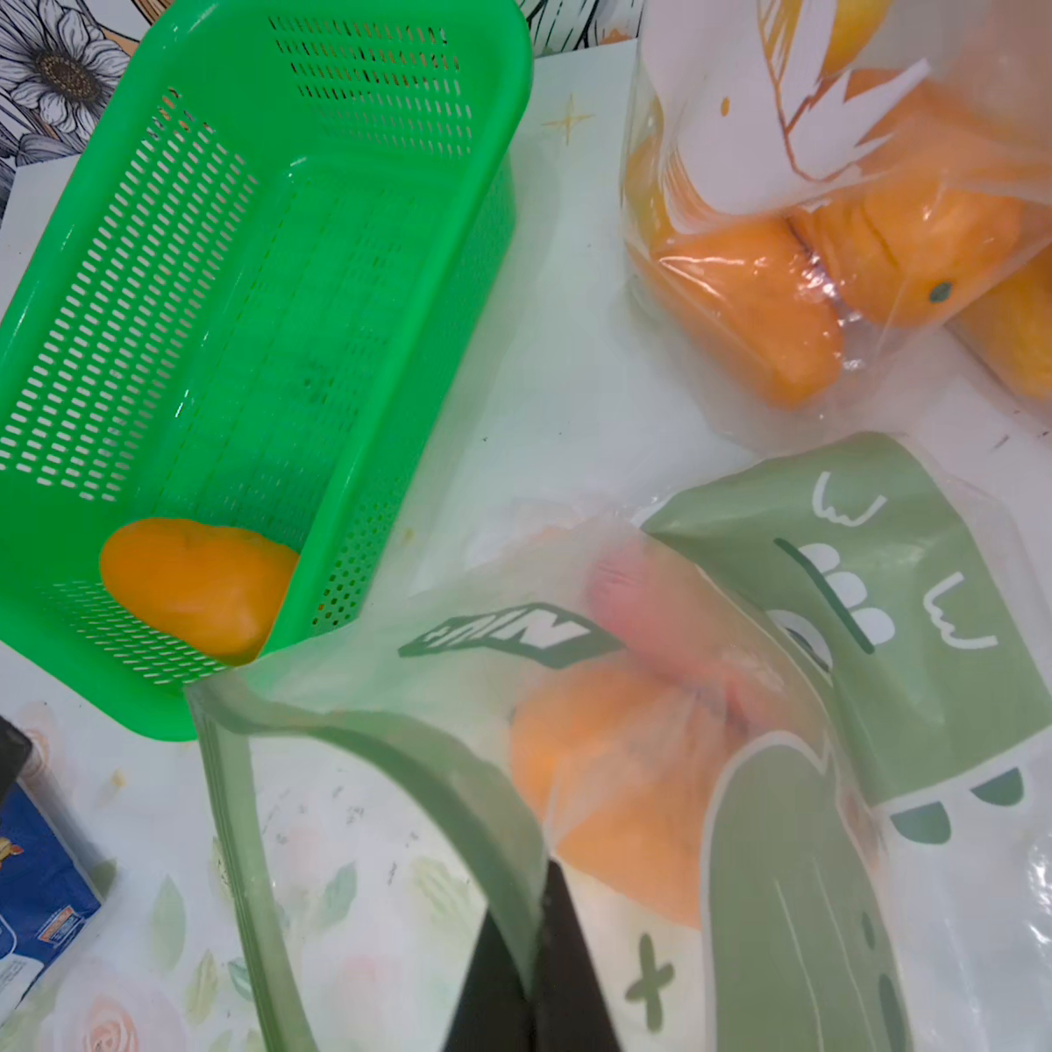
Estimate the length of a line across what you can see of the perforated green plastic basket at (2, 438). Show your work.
Real size ≈ 24.6 cm
Edge pixels: (40, 242), (436, 418)
Size in the image = √((436 − 40)² + (418 − 242)²) = 433 px
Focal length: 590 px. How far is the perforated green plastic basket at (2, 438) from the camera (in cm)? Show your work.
Distance from the camera = focal length × real size / size in the image = 590 × 24.6 / 433 = 33.5 cm
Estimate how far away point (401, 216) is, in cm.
38.1
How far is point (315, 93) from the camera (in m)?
0.371
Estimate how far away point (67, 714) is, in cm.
38.4
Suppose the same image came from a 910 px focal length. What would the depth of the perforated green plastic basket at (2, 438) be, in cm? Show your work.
Distance from the camera = focal length × real size / size in the image = 910 × 24.6 / 433 = 51.7 cm
